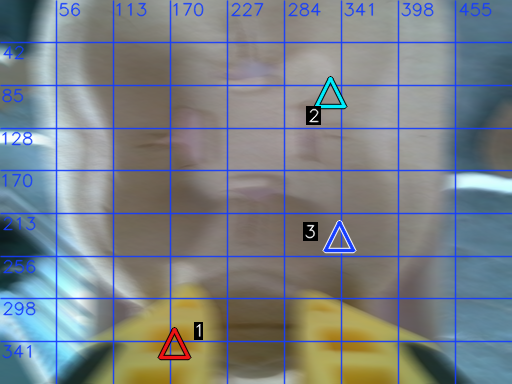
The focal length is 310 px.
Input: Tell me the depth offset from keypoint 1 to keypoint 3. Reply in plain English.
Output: From the viewpoint, keypoint 3 is farther than keypoint 1 by approximately 2.0 centimetres.
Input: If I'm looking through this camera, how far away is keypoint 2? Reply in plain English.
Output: The distance from the camera to keypoint 2 is 9.4 centimetres.
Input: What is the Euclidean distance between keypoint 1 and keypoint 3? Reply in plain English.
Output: The actual distance between keypoint 1 and keypoint 3 is close to 5.3 centimetres.
